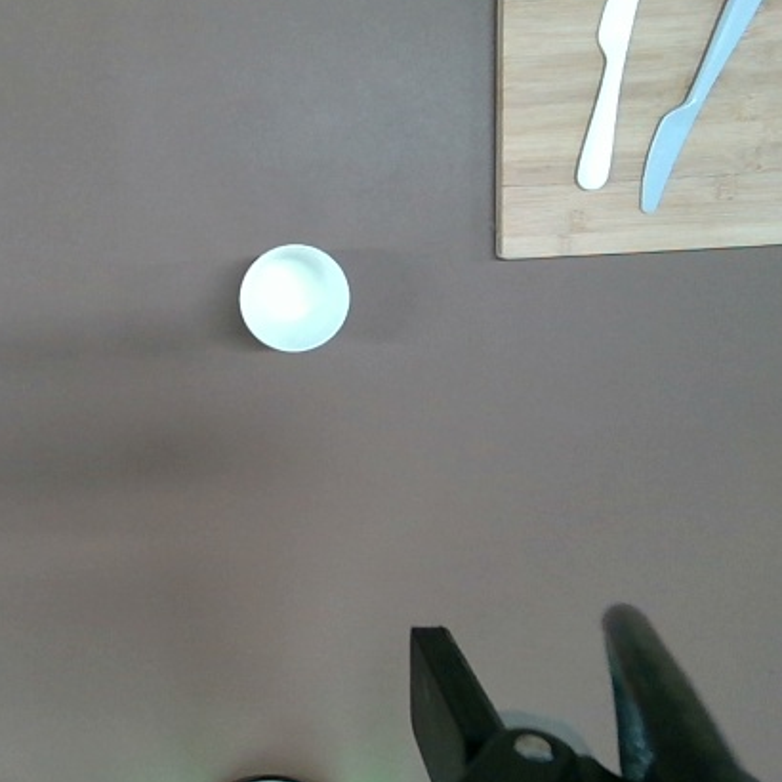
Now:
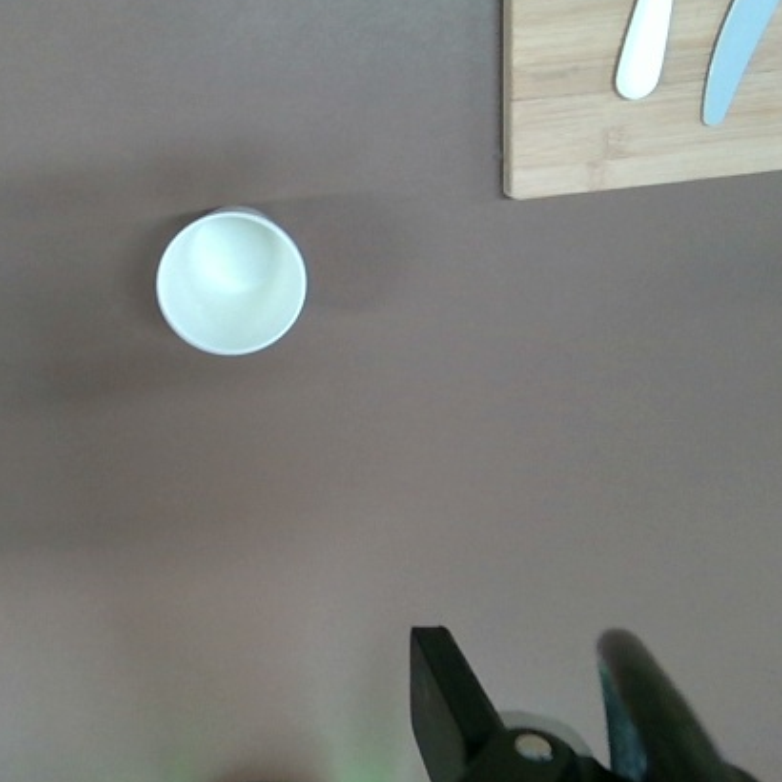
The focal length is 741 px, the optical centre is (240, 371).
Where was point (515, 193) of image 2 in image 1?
[505, 254]
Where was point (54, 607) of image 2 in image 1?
[113, 582]
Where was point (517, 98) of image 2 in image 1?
[506, 185]
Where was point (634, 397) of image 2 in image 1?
[599, 423]
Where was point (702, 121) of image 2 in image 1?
[641, 209]
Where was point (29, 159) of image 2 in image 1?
[144, 207]
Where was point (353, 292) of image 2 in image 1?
[380, 324]
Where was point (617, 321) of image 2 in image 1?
[583, 359]
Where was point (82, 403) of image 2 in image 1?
[160, 401]
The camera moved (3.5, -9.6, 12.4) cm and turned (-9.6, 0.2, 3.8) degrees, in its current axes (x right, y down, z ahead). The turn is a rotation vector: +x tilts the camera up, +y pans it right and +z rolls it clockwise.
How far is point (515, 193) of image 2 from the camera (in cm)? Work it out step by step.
Match in image 1: (505, 254)
Lens distortion: small
Corrected for the turn = (505, 254) rotated by (9.6, -0.2, -3.8) degrees = (501, 104)
Parallax in y = 104 - 193 = -89 px
Pixels from centre = 104 - 371 = -267 px
Depth = (focal length * move down - pixels from centre * move ahead) / parallax = (741 * (-9.6) - (-267) * 12.4) / (-89) = (-7113.6 - (-3310.8)) / (-89) = -3802.8 / (-89) = 42.7 cm
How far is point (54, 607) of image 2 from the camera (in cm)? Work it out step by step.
Match in image 1: (113, 582)
Lens distortion: small
Corrected for the turn = (113, 582) rotated by (9.6, -0.2, -3.8) degrees = (124, 461)
Parallax in y = 461 - 607 = -146 px
Pixels from centre = 461 - 371 = 90 px
Depth = (focal length * move down - pixels from centre * move ahead) / parallax = (741 * (-9.6) - 90 * 12.4) / (-146) = (-7113.6 - 1116) / (-146) = -8229.6 / (-146) = 56.4 cm
